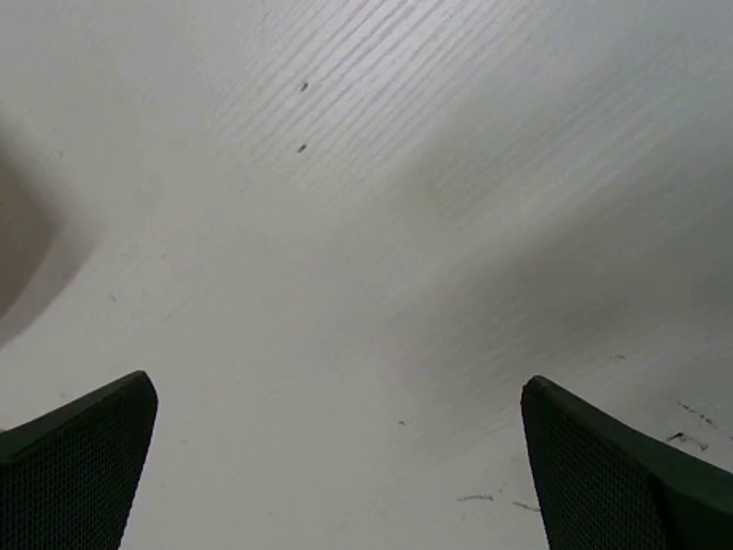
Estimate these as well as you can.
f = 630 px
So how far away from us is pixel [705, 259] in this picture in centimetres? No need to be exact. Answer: approx. 20 centimetres
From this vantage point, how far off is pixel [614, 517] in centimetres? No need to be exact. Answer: approx. 10 centimetres
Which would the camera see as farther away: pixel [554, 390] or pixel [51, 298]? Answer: pixel [51, 298]
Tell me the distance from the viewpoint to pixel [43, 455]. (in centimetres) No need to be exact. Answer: approx. 10 centimetres
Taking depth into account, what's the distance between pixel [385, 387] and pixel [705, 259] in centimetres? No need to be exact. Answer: approx. 13 centimetres
